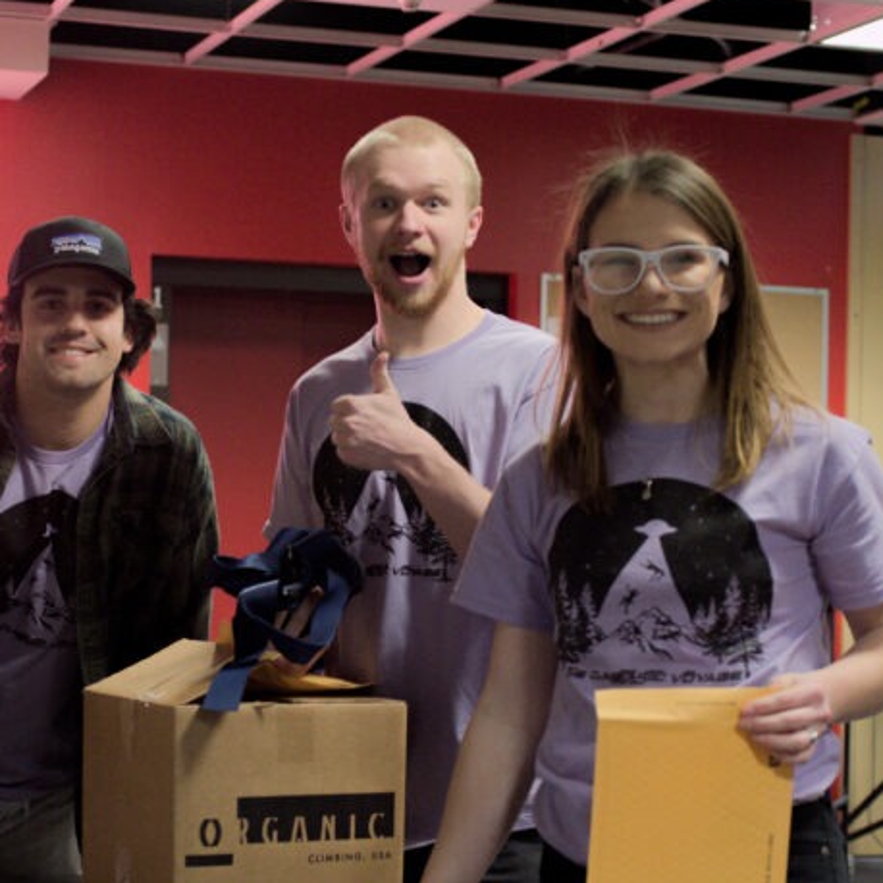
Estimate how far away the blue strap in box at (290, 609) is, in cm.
218.0
